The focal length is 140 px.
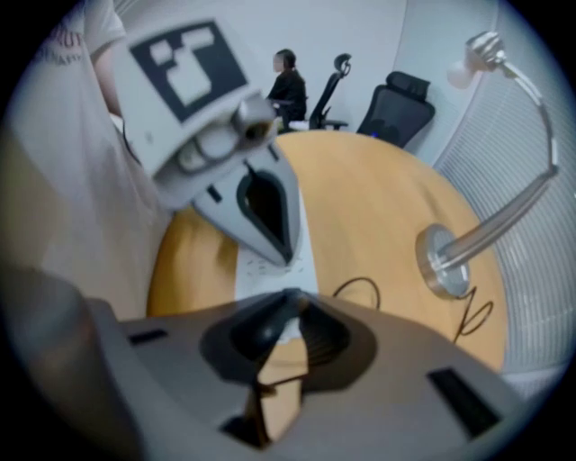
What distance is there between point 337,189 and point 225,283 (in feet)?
0.86

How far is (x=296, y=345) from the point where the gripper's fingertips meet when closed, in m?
0.08

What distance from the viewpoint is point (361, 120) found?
4.315ft

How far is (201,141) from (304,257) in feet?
0.49

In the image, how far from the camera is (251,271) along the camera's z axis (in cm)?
14.9

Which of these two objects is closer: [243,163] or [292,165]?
[243,163]

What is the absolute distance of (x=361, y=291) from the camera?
0.16 metres

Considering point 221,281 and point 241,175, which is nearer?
point 241,175

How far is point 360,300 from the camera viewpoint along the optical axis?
6.14 inches

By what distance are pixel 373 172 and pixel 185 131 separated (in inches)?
15.62

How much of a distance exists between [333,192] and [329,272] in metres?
0.16

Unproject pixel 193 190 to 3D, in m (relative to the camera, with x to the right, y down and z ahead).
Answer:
(-0.081, -0.031, 0.096)

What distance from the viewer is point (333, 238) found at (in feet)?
0.68

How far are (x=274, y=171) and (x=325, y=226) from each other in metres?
0.13

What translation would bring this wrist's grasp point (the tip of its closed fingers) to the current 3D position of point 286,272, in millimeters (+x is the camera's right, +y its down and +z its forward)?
(2, -2, 42)

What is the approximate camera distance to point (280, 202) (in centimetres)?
13.4

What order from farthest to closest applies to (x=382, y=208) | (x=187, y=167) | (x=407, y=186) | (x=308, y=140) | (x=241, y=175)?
(x=308, y=140) → (x=407, y=186) → (x=382, y=208) → (x=241, y=175) → (x=187, y=167)

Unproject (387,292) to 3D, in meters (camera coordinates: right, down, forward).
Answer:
(0.139, 0.093, 0.160)

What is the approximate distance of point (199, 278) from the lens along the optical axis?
163 mm

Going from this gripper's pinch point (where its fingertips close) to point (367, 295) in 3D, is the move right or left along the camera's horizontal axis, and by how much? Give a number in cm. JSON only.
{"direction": "right", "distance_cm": 11.1}

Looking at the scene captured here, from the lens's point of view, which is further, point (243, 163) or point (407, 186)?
point (407, 186)

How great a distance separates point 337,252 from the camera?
19.3 cm

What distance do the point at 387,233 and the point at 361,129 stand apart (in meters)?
1.17

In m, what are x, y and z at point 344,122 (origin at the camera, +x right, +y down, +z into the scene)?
(0.429, -0.846, 0.893)

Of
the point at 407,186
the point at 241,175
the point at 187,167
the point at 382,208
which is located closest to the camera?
the point at 187,167

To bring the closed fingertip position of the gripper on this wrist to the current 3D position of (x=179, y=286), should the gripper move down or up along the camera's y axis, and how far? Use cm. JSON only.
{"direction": "down", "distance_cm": 3.3}

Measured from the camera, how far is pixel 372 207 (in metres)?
0.25
